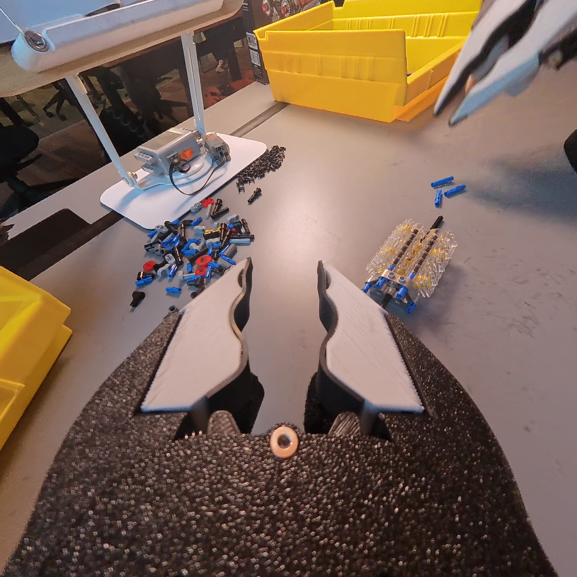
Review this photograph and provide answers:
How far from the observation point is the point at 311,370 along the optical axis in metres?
0.176

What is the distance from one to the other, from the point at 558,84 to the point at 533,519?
0.572m

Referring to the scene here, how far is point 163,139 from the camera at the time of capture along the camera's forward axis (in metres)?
0.343

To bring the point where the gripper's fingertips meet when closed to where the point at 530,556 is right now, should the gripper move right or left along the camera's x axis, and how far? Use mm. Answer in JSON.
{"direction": "right", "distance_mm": 41}

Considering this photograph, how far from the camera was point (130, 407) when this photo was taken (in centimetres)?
6.2

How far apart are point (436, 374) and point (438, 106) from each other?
29.7cm

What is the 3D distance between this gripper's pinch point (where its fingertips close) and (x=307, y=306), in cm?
6.4

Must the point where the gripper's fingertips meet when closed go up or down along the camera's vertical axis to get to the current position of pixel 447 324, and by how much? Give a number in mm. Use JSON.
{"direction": "down", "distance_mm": 41}

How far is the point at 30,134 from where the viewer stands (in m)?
1.334

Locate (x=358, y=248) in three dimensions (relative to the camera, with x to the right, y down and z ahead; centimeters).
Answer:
(6.9, -3.9, 23.7)

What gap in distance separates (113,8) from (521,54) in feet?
1.124

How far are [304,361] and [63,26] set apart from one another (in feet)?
1.013

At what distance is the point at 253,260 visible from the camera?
0.812 ft

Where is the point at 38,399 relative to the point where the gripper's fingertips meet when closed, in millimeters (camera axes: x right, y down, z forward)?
(-197, 102, 38)

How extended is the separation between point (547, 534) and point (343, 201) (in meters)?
0.282

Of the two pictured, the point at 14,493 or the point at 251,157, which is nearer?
the point at 14,493

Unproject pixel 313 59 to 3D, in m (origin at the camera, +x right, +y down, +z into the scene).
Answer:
(0.039, -0.358, 0.378)

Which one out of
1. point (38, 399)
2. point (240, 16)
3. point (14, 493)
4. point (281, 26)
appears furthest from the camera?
point (240, 16)

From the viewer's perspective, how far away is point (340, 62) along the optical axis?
35.4cm

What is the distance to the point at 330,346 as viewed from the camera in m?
0.080

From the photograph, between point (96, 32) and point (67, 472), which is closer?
point (67, 472)

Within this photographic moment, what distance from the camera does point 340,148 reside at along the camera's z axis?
353mm

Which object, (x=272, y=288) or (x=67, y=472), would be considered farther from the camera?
(x=272, y=288)

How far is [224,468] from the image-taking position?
0.157ft

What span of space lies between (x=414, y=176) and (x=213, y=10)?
11.41 inches

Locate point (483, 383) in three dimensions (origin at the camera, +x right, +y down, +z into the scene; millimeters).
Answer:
(125, 61, 155)

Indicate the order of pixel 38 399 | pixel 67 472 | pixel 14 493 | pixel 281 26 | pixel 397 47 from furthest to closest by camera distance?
1. pixel 281 26
2. pixel 397 47
3. pixel 38 399
4. pixel 14 493
5. pixel 67 472
